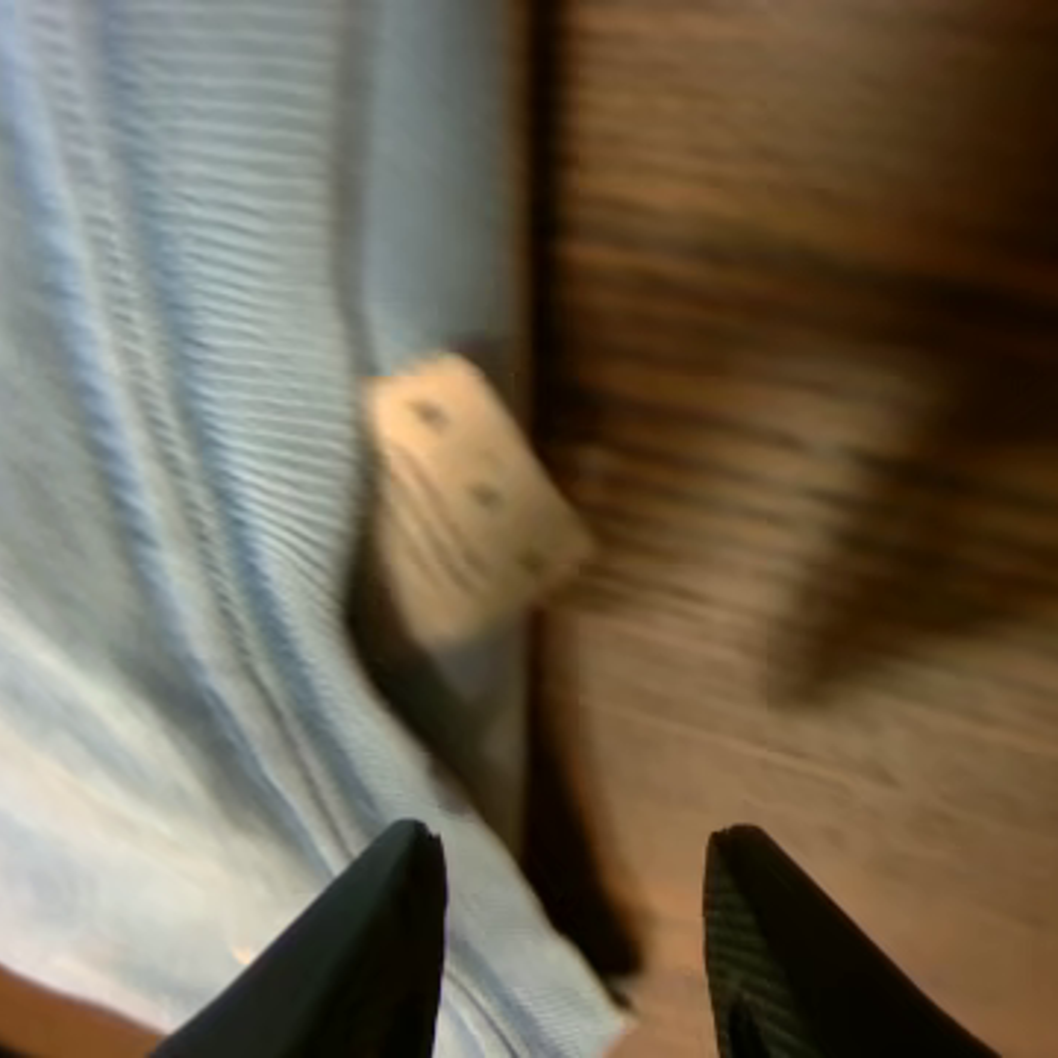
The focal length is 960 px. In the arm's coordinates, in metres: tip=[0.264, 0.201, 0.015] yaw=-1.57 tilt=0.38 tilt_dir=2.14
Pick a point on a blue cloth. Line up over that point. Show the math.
Blue cloth: pixel (13, 295)
Going straight down, the gripper lands at: (633, 709)
Gap right in the image: about -0.072 m
Gap up in the image: about 0.044 m
Image right, in the arm's axes = (cos(yaw), sin(yaw)) = (cos(-1.57), sin(-1.57)) = (0.001, -1.000)
Image up, in the arm's axes = (-sin(yaw), cos(yaw)) = (1.000, 0.001)
Move = gap right * image right + gap up * image up = -0.072 * (0.001, -1.000) + 0.044 * (1.000, 0.001) = (0.044, 0.072) m
Target = tip + move = (0.264, 0.201) + (0.044, 0.072) = (0.308, 0.273) m
Length of the move = sqrt(0.044^2 + 0.072^2) = 0.084 m
Lined up already (within 0.02 m)? 0.084 >= 0.02, so no
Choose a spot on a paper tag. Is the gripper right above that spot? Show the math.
Paper tag: pixel (477, 533)
Going straight down, the gripper lands at: (633, 709)
Gap right in the image: about -0.017 m
Gap up in the image: about 0.024 m
Image right, in the arm's axes = (cos(yaw), sin(yaw)) = (cos(-1.57), sin(-1.57)) = (0.001, -1.000)
Image up, in the arm's axes = (-sin(yaw), cos(yaw)) = (1.000, 0.001)
Move = gap right * image right + gap up * image up = -0.017 * (0.001, -1.000) + 0.024 * (1.000, 0.001) = (0.024, 0.017) m
Target = tip + move = (0.264, 0.201) + (0.024, 0.017) = (0.288, 0.218) m
Length of the move = sqrt(0.024^2 + 0.017^2) = 0.029 m
Lined up (within 0.02 m)? 0.029 >= 0.02, so no
